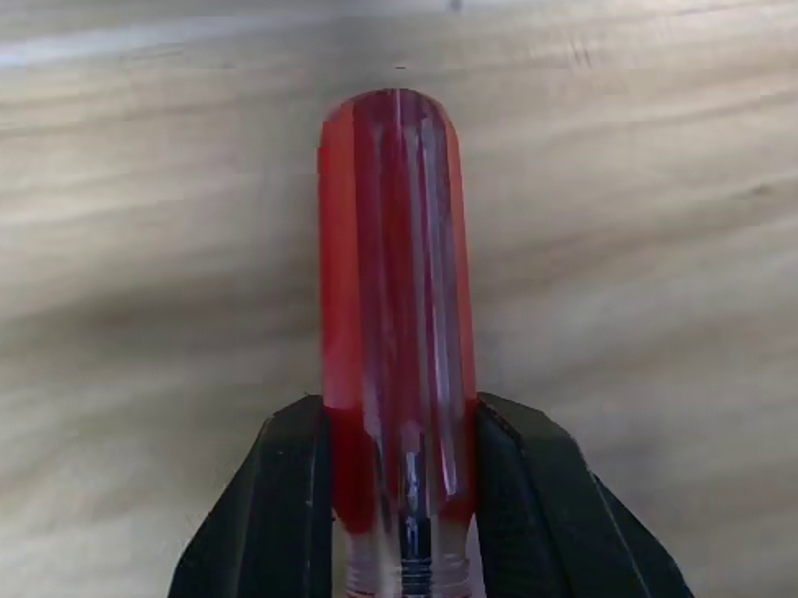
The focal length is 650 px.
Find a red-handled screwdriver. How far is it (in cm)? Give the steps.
Location: (400, 392)
Edge pixels: (332, 422), (474, 416)
Apparent size = √((474 - 332)² + (422 - 416)²) = 142 px
Real size ≈ 2.0 cm
Distance = focal length · real size / apparent size = 650 · 2.0 / 142 = 9.2 cm
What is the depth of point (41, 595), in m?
0.103
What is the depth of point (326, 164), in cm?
10.1
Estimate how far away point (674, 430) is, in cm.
11.4
